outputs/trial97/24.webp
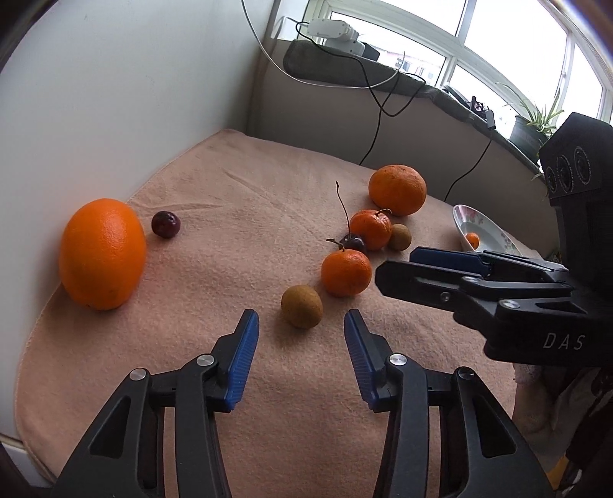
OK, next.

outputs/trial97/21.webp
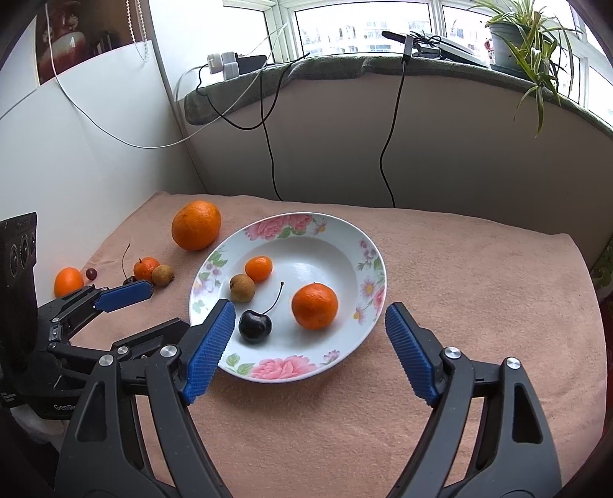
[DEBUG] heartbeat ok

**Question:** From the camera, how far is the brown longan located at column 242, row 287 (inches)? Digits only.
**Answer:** 8.2

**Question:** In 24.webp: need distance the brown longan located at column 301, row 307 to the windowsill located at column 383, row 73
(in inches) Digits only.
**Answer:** 18.4

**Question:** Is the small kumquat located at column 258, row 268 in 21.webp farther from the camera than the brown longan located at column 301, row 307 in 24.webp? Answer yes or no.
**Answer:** Yes

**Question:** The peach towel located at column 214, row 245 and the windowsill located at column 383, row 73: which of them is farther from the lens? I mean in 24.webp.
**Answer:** windowsill

